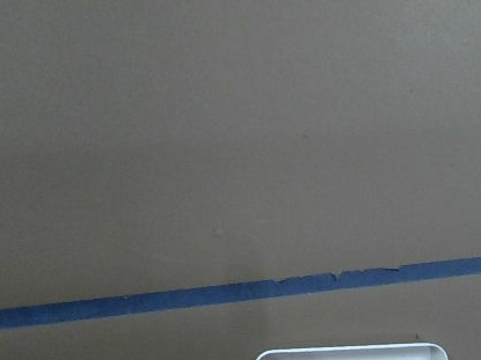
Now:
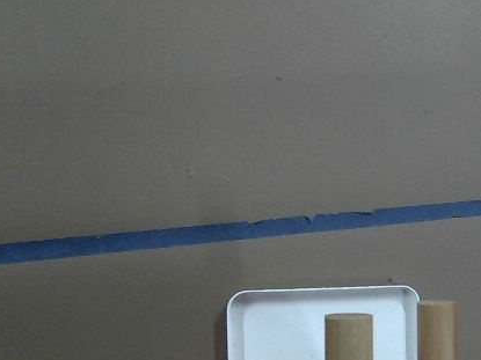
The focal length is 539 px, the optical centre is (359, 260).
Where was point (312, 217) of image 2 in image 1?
[338, 274]
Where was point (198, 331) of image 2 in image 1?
out of view
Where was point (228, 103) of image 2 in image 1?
[256, 162]
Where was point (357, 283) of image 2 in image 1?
[384, 340]
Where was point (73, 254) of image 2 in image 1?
[101, 315]
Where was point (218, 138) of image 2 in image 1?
[245, 197]
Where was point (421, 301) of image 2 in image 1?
[449, 358]
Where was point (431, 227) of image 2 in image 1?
[459, 282]
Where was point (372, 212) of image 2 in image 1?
[399, 268]
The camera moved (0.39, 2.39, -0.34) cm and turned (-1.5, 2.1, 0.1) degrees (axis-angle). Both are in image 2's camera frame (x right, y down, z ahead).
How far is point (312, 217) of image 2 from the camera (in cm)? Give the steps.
Same point in image 1: (338, 274)
Lens distortion: small
Corrected for the turn = (338, 274) rotated by (1.5, -2.1, -0.1) degrees = (318, 260)
Shift in y = 260 - 217 = 43 px
Pixels from centre = 260 - 260 = 0 px
Depth = (focal length * move down - pixels from centre * move ahead) / shift = (539 * 2.39 - 0 * (-0.34)) / 43 = (1288.21 - 0) / 43 = 1288.21 / 43 = 30.0 cm
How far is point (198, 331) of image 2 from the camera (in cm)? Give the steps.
Same point in image 1: out of view, so can't triangulate
Estimated depth ≈ 28.5 cm
